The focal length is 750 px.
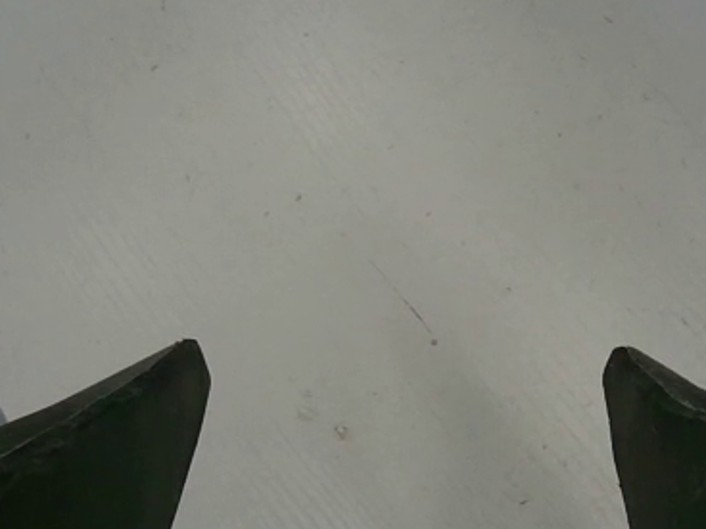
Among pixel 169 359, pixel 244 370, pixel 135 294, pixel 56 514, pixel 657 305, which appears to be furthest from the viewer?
pixel 135 294

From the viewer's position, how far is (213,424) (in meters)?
0.296

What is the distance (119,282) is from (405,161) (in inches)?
5.10

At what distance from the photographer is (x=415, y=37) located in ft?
1.082

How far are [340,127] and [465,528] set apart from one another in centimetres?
17.0

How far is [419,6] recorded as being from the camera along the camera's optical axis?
0.334 meters

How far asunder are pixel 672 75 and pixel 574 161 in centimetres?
5.5

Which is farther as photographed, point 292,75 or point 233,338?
point 292,75

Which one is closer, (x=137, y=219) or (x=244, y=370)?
(x=244, y=370)

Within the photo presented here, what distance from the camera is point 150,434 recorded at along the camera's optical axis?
125mm

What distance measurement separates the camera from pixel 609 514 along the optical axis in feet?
0.822

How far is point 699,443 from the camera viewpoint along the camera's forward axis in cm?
9.7

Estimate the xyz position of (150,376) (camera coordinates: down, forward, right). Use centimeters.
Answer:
(1.8, 12.6, -3.3)

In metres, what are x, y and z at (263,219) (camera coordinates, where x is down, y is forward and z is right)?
(-0.019, 0.319, -0.036)

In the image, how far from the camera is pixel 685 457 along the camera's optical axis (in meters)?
0.102

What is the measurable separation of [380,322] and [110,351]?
112mm

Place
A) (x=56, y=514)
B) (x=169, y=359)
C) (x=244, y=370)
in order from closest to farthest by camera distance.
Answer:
1. (x=56, y=514)
2. (x=169, y=359)
3. (x=244, y=370)

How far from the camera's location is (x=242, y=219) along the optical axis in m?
0.322

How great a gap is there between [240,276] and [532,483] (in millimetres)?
141

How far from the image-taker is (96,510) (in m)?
0.106

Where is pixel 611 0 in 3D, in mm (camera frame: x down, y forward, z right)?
(-113, 313, 110)

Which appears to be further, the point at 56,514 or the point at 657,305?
the point at 657,305

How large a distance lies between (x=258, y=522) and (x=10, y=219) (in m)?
0.177
